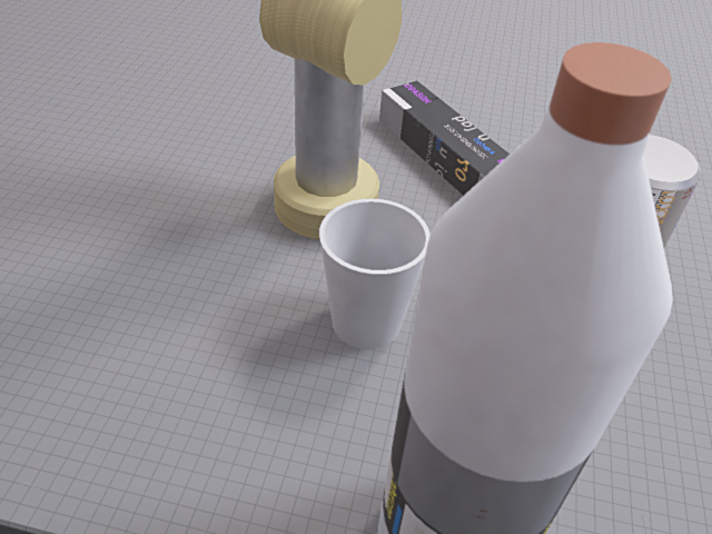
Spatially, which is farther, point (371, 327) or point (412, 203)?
point (412, 203)

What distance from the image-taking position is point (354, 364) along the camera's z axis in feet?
1.64

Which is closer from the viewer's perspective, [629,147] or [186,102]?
[629,147]

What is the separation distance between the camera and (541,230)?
8.23 inches

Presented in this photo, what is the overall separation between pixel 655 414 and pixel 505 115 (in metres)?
0.38

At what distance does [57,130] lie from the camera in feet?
2.25

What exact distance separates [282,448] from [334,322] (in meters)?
0.10

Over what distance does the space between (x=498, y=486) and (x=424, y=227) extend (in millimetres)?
229

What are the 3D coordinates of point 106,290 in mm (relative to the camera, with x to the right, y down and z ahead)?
(-196, 19, 539)

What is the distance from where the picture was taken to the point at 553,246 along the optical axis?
20.8cm

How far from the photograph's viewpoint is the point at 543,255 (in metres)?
0.21

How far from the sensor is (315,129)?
535 millimetres

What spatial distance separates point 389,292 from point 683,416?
0.23m

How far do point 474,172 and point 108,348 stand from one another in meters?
0.34

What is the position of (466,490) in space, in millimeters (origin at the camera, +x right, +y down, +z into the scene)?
(46, 93, 285)

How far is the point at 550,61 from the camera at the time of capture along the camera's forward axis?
845 mm

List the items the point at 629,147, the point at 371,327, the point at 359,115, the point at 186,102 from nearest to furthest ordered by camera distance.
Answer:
the point at 629,147 → the point at 371,327 → the point at 359,115 → the point at 186,102

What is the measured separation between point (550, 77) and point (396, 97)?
0.23 meters

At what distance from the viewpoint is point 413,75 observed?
0.80 m

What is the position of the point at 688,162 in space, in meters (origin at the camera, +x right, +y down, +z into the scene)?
(0.239, -0.075, 0.493)

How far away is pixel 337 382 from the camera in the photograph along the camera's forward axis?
0.49m

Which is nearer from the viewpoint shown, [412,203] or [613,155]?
[613,155]

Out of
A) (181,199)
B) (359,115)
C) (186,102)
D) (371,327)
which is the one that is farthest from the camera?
(186,102)
